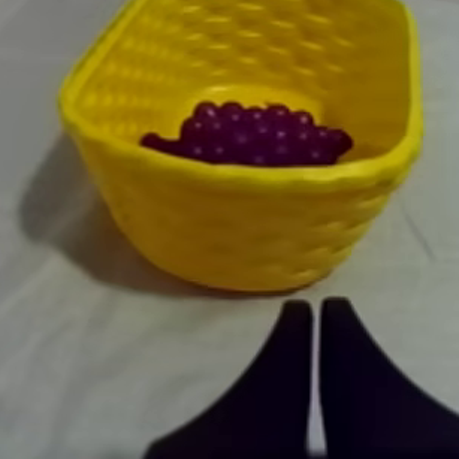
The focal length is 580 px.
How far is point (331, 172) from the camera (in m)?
0.26
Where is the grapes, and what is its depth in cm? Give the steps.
Position in the image: (247, 133)
Edge pixels: (180, 132), (350, 138)
Apparent size = sqrt((350 - 180)**2 + (138 - 132)**2) = 170 px
Physical size ~ 11.9 cm
Depth = focal length * physical size / apparent size = 580 * 11.9 / 170 = 40.6 cm
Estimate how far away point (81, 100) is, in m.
0.30
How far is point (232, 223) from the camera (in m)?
0.28
